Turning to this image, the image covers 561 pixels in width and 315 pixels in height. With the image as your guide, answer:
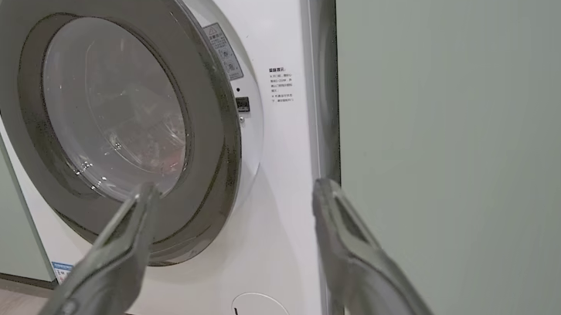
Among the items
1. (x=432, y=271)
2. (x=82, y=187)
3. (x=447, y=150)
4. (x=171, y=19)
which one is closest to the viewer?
(x=171, y=19)

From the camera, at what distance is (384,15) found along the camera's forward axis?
45.5cm

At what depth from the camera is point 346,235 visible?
0.288 ft

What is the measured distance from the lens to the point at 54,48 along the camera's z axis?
0.582m

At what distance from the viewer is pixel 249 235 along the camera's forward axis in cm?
63.8

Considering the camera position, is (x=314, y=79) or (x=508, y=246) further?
(x=508, y=246)

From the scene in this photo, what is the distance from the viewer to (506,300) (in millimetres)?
600

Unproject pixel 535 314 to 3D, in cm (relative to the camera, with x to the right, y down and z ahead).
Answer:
(36.7, 22.7, 60.2)

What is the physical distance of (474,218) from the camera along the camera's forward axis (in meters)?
0.550

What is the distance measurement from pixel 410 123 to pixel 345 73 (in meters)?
0.105

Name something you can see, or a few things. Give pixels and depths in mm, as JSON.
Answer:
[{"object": "door", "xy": [117, 99], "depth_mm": 612}]

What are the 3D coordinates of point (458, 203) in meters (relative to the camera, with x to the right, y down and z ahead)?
(0.237, 0.061, 0.544)

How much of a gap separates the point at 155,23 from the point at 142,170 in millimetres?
286

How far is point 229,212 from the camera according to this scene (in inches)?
22.46

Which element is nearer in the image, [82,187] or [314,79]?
[314,79]

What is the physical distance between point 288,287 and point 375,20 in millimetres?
451

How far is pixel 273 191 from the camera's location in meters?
0.589

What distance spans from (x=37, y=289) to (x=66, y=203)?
48.9 cm
